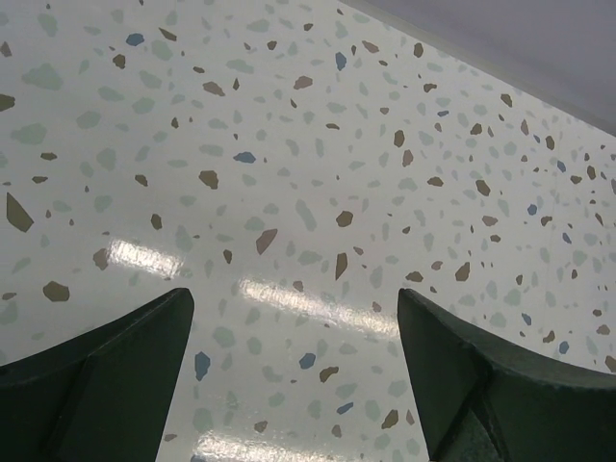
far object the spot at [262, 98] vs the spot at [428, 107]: The spot at [428, 107].
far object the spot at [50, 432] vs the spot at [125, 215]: The spot at [125, 215].
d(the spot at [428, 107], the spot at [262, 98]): 188 mm.
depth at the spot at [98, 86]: 320 mm.
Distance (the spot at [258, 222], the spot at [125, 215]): 110 mm.
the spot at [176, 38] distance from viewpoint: 349 mm.
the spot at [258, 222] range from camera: 338 mm.
